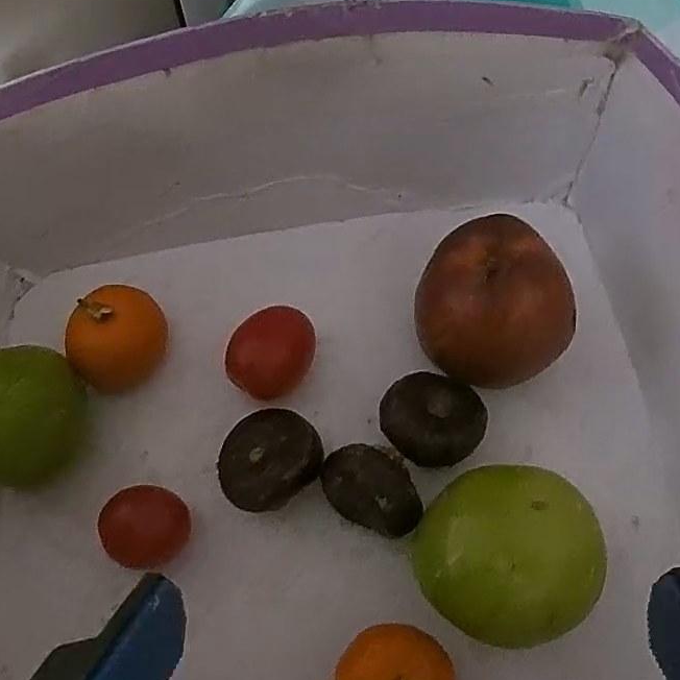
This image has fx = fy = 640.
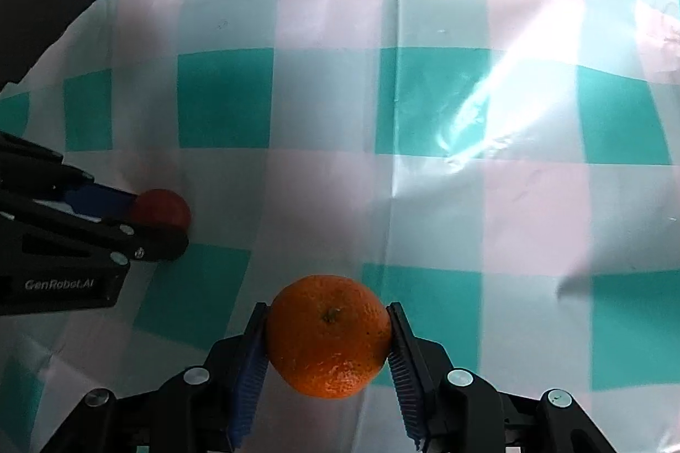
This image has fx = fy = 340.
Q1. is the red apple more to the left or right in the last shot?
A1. left

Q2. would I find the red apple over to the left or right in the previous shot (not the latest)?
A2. right

